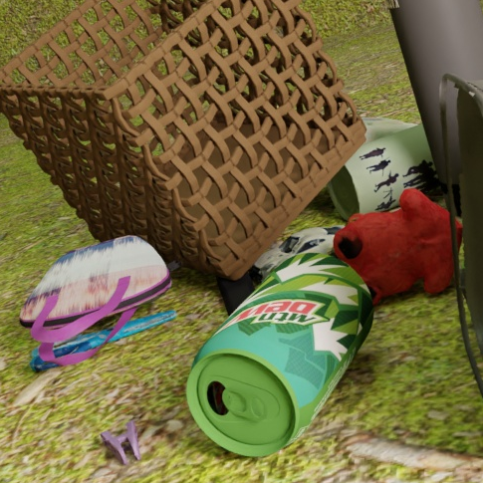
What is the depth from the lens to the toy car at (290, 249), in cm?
86.9
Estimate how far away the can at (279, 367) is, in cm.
60.6
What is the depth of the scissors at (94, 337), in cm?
81.6
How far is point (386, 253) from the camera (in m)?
0.720
